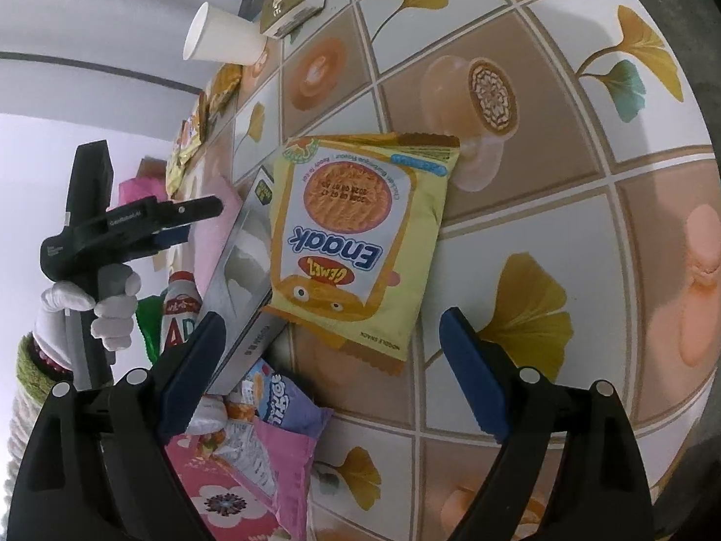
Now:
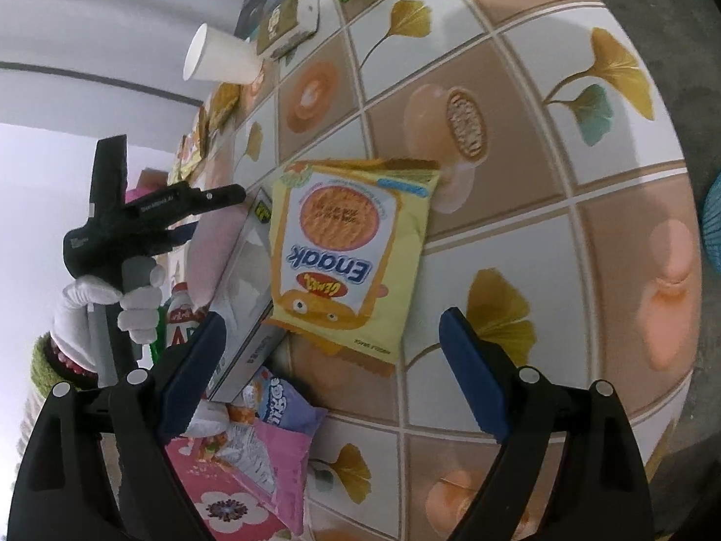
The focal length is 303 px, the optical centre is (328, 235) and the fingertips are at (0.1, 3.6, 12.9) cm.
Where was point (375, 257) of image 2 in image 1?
[386, 241]
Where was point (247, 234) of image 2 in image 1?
[246, 216]
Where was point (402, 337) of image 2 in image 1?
[414, 331]
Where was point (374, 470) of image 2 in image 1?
[385, 475]
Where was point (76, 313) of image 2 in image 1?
[54, 316]
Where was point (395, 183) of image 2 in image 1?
[410, 160]
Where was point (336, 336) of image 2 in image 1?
[340, 328]
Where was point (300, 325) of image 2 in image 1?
[300, 314]
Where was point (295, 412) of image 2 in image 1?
[298, 411]
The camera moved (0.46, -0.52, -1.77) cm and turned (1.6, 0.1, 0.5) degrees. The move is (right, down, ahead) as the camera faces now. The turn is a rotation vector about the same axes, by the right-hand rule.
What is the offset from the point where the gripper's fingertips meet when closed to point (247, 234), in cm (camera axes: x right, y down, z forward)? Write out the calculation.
In image 1: (246, 216)
Lens distortion: small
With the camera's turn undone = (246, 216) rotated by (-1.6, -0.1, -0.5) degrees = (245, 225)
Parallax in y = 225 − 234 = -9 px, too small to triangulate
Depth ≈ 23.2 cm
Right of the camera ≈ -6.4 cm
Down from the camera ≈ -0.1 cm
From the fingertips = (right, down, depth) − fingertips = (-6.4, -0.1, 23.2) − (0.1, 3.6, 12.9) = (-6.5, -3.7, 10.3) cm
Between the fingers? no
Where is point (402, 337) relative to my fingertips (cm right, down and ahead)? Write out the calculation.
In image 1: (414, 331)
Lens distortion: too large to triangulate
Depth ≈ 14.5 cm
Right of the camera ≈ 3.7 cm
Down from the camera ≈ 5.2 cm
From the fingertips = (right, down, depth) − fingertips = (3.7, 5.2, 14.5) − (0.1, 3.6, 12.9) = (3.6, 1.6, 1.6) cm
Between the fingers? no
